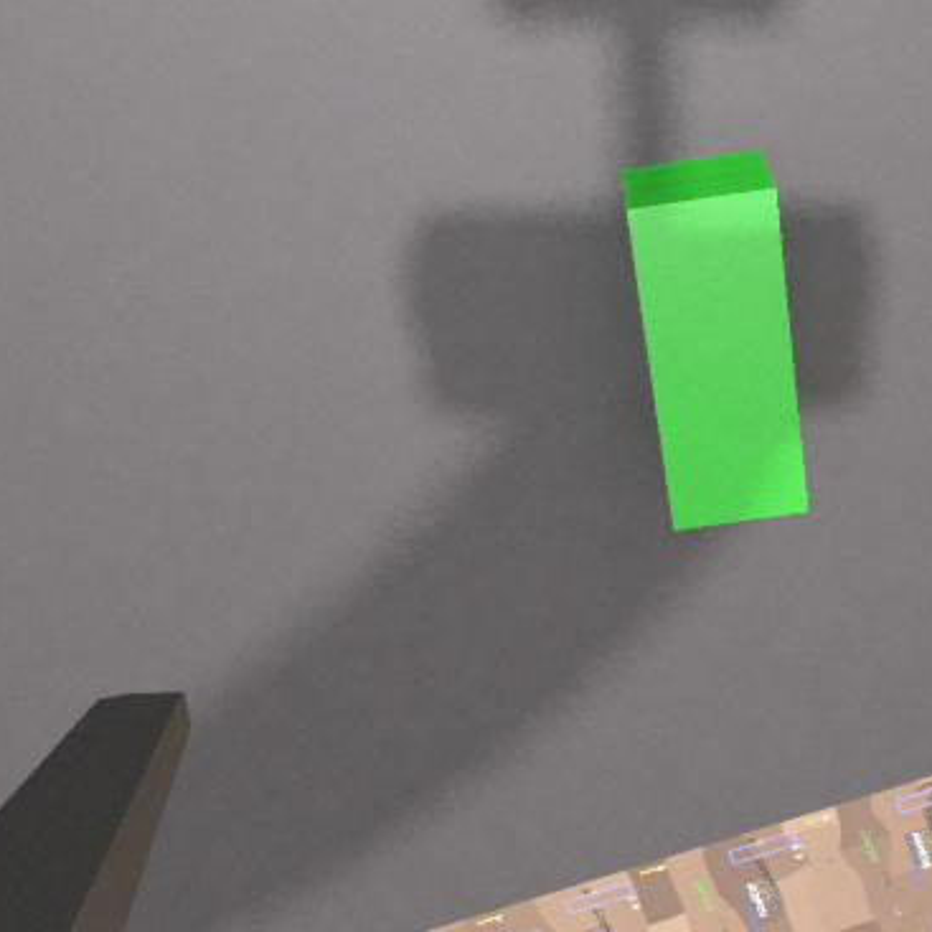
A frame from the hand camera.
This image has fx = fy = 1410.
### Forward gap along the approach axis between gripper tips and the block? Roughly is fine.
25 centimetres in the pointing direction.

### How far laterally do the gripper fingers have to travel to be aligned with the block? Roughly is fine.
For the block: 3 centimetres to the right.

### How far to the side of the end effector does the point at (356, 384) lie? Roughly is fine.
From here, 7 centimetres to the left.

